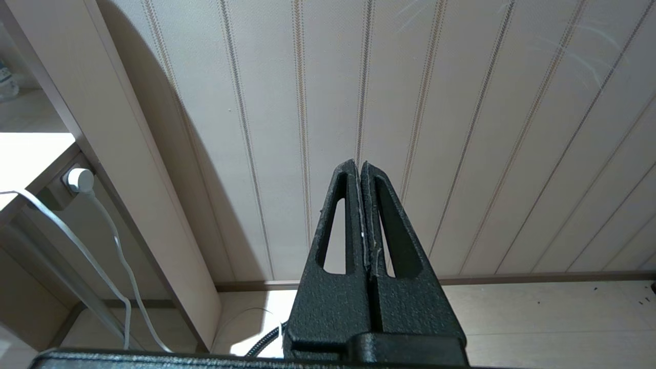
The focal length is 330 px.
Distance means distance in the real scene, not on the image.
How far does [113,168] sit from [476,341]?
3.043ft

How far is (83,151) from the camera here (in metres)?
0.486

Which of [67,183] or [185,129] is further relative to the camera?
[185,129]

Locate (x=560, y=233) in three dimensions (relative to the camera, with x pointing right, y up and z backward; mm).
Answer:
(586, -125, -838)

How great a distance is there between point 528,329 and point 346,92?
787 mm

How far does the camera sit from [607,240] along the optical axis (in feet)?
2.743

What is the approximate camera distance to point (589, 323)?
2.836ft

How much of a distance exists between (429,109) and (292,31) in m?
0.290

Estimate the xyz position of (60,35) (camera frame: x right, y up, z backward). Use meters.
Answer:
(-0.352, 0.196, -0.437)

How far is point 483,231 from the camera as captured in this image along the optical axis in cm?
85.7

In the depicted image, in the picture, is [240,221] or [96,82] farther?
[240,221]

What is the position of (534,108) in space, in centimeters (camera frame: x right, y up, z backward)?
(38.4, 14.2, -62.1)

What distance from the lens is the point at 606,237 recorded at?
32.70 inches

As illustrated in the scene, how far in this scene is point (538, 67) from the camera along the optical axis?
56.9 centimetres

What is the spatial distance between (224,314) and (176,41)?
0.828 meters

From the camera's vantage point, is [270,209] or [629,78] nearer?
[629,78]

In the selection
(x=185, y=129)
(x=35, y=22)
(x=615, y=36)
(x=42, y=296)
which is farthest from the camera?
(x=42, y=296)

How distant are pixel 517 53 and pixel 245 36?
0.462 m

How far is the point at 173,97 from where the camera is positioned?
2.186ft

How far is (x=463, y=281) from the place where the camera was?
99.9 centimetres

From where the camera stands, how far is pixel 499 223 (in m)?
0.833

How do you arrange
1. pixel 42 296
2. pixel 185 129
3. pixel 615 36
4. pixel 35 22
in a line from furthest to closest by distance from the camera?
pixel 42 296 > pixel 185 129 > pixel 615 36 > pixel 35 22

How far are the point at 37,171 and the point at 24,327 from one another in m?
0.778
